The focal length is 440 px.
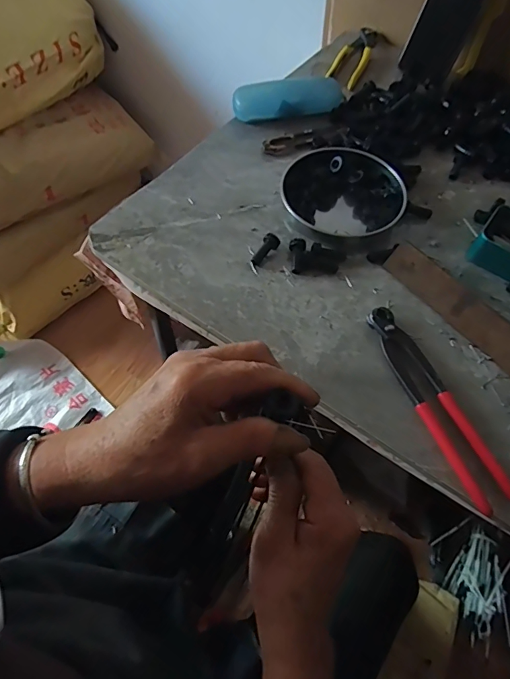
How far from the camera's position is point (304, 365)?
414 millimetres

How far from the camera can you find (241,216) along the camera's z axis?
1.671 feet

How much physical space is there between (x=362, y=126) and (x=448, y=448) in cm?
44.8

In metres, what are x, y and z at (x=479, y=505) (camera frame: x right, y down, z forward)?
(0.181, 0.134, 0.353)

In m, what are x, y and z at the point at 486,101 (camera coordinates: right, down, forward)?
(0.338, -0.348, 0.637)

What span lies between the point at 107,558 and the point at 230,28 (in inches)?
59.88

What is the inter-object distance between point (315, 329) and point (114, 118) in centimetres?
106.0

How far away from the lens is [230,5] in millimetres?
1380

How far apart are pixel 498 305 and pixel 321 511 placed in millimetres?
324

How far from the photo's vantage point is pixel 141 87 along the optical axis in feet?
4.180

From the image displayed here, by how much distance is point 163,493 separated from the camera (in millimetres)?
229

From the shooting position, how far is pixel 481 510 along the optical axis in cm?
35.1

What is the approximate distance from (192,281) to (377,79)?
0.496 m

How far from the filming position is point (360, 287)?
466 mm

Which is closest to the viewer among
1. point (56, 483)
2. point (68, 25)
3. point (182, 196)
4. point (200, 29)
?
point (56, 483)

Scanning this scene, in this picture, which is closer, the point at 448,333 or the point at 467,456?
the point at 467,456

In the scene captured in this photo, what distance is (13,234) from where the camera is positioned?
1087 mm

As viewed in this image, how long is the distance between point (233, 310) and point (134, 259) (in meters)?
0.124

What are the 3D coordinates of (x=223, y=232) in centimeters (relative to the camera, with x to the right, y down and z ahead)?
(-3.6, -12.2, 49.6)

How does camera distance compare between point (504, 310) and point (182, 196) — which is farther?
point (182, 196)

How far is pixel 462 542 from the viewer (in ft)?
3.480

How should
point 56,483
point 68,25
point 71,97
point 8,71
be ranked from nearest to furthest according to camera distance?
point 56,483 → point 8,71 → point 68,25 → point 71,97
